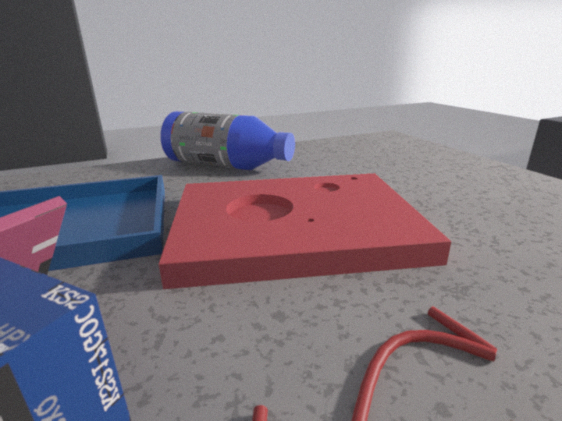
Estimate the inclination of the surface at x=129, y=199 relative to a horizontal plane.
0°.

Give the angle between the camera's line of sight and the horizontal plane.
25°.

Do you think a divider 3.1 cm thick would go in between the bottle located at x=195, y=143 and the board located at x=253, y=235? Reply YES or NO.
YES.

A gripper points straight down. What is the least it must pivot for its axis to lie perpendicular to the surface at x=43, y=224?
54°.

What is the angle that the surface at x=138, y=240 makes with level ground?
90°.

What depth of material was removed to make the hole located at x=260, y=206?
0.9 cm.

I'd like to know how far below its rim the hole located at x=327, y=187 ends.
0.4 cm.

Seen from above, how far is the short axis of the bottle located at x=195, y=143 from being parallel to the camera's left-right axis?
66°.

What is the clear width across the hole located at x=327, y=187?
2.2 cm.

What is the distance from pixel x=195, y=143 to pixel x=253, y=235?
20.5 cm.

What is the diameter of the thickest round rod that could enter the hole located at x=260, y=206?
5.1 cm.

